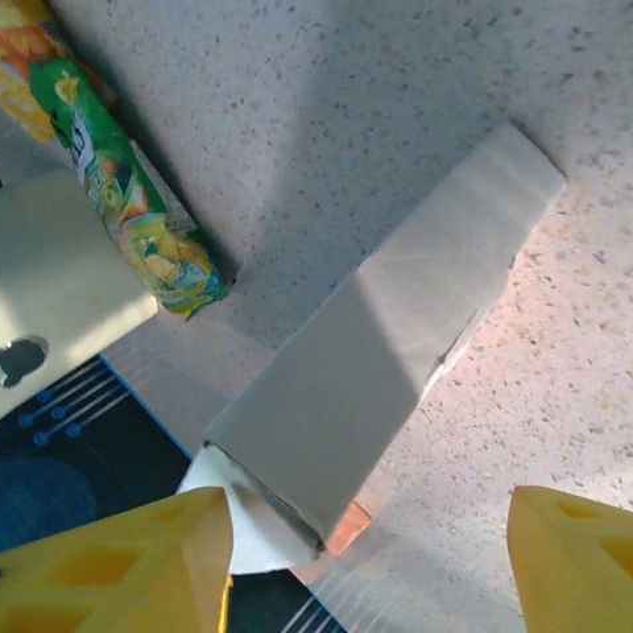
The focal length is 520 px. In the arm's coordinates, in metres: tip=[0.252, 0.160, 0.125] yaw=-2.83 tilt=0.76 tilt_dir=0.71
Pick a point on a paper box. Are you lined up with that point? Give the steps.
Paper box: pixel (387, 350)
Spot straight below the gripper: (618, 241)
Gap right in the image ≈ -0.022 m
Gap up in the image ≈ 0.003 m
Image right, in the arm's axes = (cos(yaw), sin(yaw)) = (cos(-2.83), sin(-2.83)) = (-0.952, -0.307)
Image up, in the arm's axes = (-sin(yaw), cos(yaw)) = (0.307, -0.952)
Move = gap right × image right + gap up × image up = -0.022 × (-0.952, -0.307) + 0.003 × (0.307, -0.952) = (0.022, 0.004) m
Goal = tip + move = (0.252, 0.160) + (0.022, 0.004) = (0.274, 0.164) m
Length of the move = √(0.022² + 0.004²) = 0.022 m
Lined up (within 0.02 m)? 0.022 ≥ 0.02, so no
